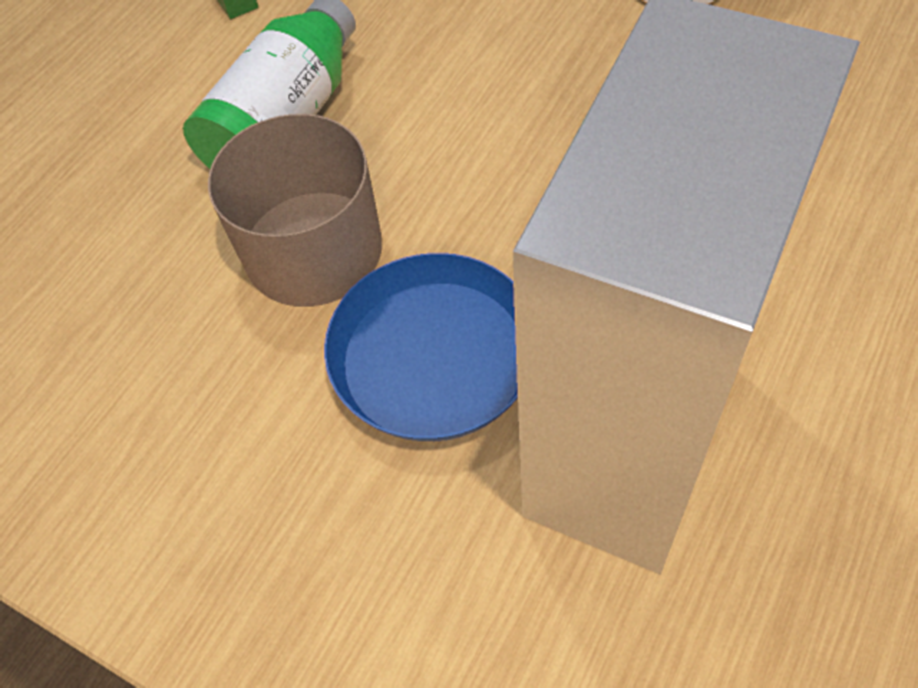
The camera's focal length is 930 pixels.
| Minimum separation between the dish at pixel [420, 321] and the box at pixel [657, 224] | 2.1 cm |
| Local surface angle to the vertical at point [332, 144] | 1° |
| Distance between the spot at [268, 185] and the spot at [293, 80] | 6.1 cm |
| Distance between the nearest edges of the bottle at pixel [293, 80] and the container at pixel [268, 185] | 0.5 cm |
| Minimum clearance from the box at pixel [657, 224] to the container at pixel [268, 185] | 12.8 cm |
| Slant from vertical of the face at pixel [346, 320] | 21° |
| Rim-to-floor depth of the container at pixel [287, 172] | 6.1 cm |
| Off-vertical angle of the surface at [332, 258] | 1° |
